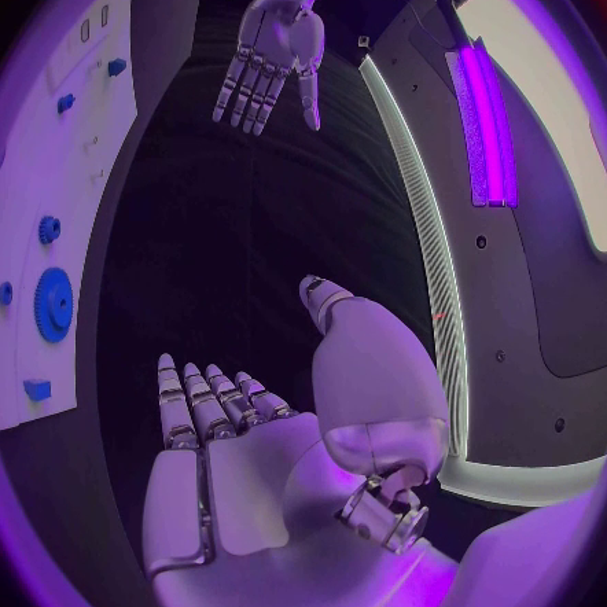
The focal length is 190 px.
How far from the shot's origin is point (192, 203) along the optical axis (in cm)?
49.2

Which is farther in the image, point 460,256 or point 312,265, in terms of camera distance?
point 460,256

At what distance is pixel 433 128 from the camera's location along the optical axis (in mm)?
1067

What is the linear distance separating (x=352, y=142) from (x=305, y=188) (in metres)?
0.617

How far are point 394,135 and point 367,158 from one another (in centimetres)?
72.2

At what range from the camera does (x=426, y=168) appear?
1.181 metres

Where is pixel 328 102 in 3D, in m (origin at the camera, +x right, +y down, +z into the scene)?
(0.190, -1.179, 1.050)

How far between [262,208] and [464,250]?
4.274 feet

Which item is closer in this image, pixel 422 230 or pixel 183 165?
pixel 183 165

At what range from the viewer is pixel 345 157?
915mm

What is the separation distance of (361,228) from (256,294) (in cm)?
55.7

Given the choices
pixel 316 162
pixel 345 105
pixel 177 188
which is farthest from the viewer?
pixel 345 105

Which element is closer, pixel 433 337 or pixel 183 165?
pixel 183 165

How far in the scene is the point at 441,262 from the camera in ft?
3.367

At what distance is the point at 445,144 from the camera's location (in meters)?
1.008

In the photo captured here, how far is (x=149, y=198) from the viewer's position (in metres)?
0.415

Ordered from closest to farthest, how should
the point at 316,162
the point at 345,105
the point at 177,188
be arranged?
the point at 177,188 < the point at 316,162 < the point at 345,105

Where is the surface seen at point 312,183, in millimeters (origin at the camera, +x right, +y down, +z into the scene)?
(40, -419, 744)

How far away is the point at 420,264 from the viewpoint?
0.979m

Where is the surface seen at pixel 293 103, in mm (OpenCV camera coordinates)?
(-56, -947, 857)

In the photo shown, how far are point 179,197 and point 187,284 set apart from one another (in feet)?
0.801

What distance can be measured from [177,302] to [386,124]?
2.059 meters

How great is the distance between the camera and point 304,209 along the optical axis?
0.687 meters
